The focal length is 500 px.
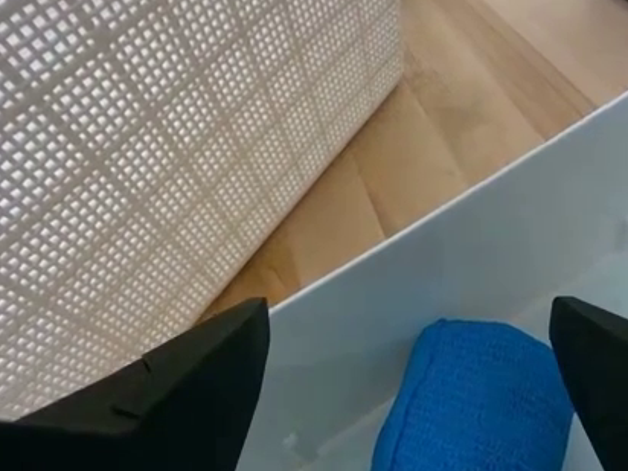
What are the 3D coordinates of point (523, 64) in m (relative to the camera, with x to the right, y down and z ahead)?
(0.118, -0.096, 0.264)

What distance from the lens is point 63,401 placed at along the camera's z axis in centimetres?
6.7

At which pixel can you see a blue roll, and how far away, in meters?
(474, 406), 0.130 meters

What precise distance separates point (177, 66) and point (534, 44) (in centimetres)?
20.9

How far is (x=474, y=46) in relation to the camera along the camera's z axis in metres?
0.285

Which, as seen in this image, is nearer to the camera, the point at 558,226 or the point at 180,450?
the point at 180,450

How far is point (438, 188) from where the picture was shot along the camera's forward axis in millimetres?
231

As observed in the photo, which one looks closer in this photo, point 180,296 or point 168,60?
point 168,60

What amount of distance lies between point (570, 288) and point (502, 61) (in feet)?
0.490

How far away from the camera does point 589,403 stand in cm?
8.6

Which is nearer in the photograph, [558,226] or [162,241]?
[558,226]

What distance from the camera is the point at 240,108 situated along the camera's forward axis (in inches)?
7.59

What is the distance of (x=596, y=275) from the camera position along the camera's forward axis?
182 mm

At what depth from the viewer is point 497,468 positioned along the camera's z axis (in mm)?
120

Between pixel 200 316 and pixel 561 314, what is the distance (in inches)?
6.42

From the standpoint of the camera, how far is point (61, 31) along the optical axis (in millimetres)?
135

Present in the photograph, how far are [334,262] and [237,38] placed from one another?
0.331 ft

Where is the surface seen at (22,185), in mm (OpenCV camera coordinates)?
(-79, -14, 143)
